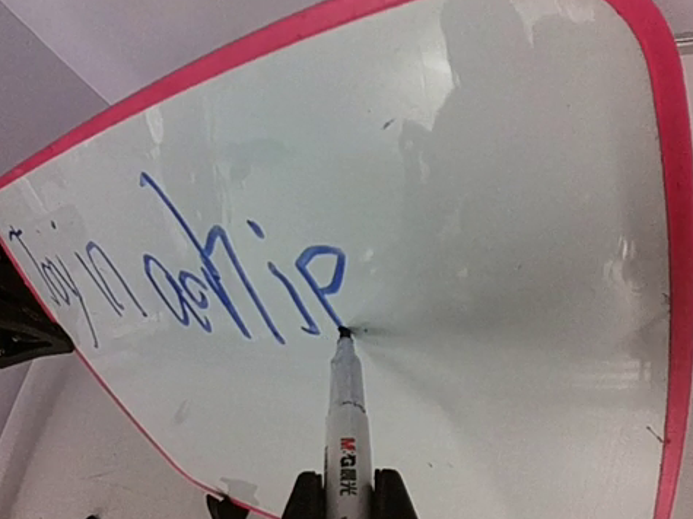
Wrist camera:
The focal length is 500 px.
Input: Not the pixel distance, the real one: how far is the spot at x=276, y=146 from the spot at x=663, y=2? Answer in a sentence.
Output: The distance separating the spot at x=276, y=146 and the spot at x=663, y=2 is roughly 46.8cm.
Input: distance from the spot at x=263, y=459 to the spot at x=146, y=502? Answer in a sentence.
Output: As the crow flies, the spot at x=263, y=459 to the spot at x=146, y=502 is 25.9cm.
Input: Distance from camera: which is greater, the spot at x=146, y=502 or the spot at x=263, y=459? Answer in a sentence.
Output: From the camera's viewpoint, the farther of the spot at x=146, y=502 and the spot at x=263, y=459 is the spot at x=146, y=502.
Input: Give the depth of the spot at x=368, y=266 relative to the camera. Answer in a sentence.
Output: The distance from the camera to the spot at x=368, y=266 is 13.1cm.
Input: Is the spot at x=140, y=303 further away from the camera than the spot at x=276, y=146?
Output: yes
